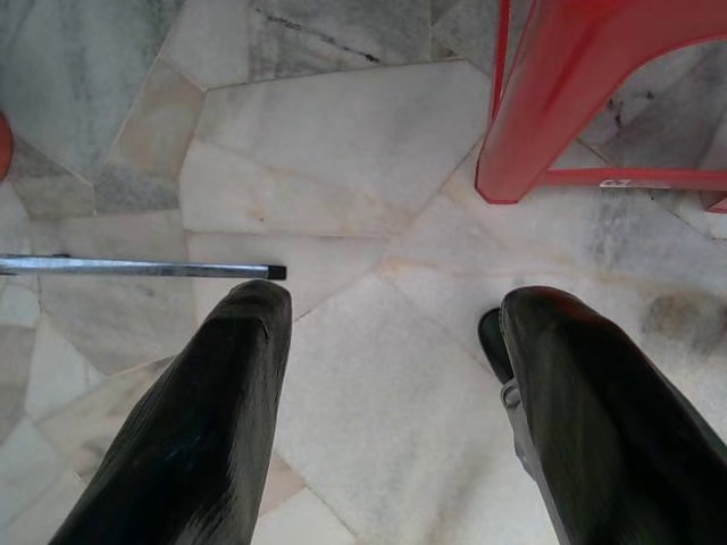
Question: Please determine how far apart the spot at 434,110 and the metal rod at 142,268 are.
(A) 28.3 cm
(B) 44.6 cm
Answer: B

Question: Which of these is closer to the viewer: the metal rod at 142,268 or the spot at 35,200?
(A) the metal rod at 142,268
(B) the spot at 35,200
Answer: A

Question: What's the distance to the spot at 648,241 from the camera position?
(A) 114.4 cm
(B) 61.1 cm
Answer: B

